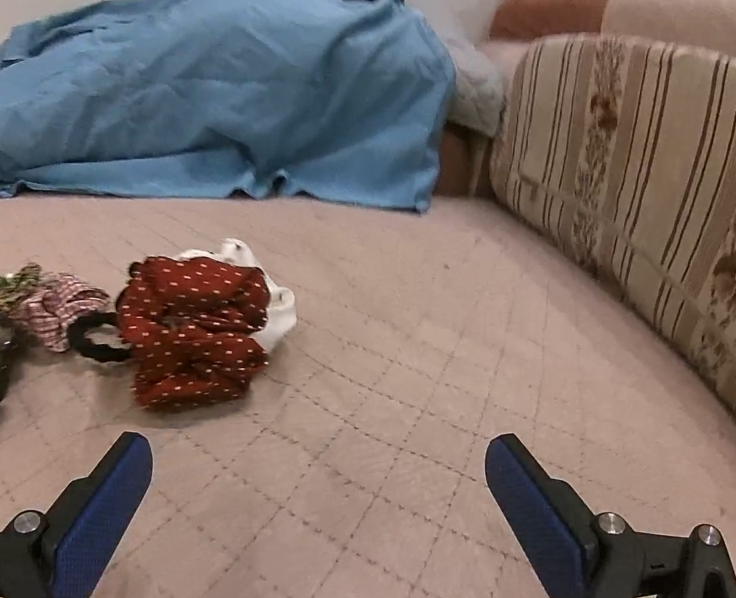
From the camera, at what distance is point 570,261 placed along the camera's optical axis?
0.543 meters

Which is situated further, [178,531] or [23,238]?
[23,238]

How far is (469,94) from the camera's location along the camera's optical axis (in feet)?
2.001

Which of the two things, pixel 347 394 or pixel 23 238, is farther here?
pixel 23 238

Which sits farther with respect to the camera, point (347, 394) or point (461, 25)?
point (461, 25)

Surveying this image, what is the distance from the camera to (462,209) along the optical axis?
2.088 ft

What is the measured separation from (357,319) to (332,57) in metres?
0.431

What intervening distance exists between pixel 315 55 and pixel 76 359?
50.4 centimetres

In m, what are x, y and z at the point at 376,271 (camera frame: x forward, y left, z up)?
(0.385, -0.009, 0.027)

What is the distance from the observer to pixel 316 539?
15.1cm

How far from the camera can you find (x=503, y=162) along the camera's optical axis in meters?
0.651

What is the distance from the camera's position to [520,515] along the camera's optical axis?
0.085 meters

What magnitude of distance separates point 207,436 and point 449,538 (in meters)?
0.132

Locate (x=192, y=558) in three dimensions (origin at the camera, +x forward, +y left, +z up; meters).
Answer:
(0.129, 0.069, -0.107)

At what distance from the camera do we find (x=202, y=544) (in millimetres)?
136

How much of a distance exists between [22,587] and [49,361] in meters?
0.224

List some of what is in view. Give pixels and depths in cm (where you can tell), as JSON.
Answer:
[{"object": "striped floral cushion", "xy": [675, 179]}, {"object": "red dotted scrunchie", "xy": [195, 318], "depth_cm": 19.1}]

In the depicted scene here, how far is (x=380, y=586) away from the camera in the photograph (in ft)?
0.446
